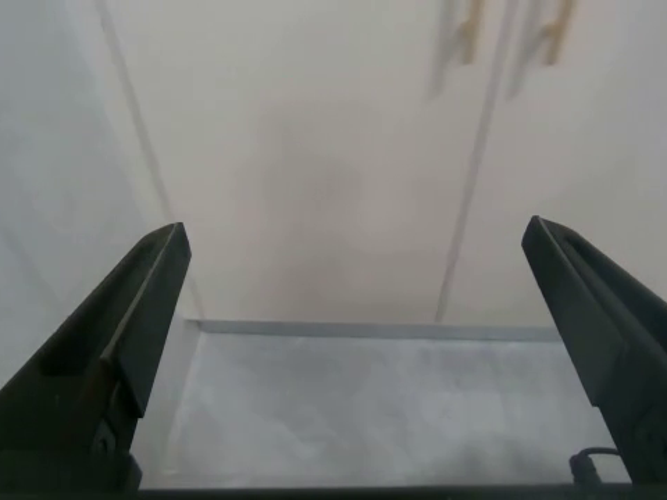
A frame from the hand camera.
[INFO] depth reading for the surface at x=17, y=321: 37.9cm
[INFO] the cabinet doors @ x=341, y=153 observed depth: 53.1cm
[INFO] the surface at x=139, y=127 camera distance: 51.6cm
[INFO] the surface at x=525, y=363 depth estimate: 82.3cm
[INFO] further back: the surface at x=645, y=379 or the surface at x=182, y=103: the surface at x=182, y=103
[INFO] distance camera to the surface at x=544, y=97: 48.7cm
[INFO] the surface at x=613, y=181 observed depth: 56.2cm
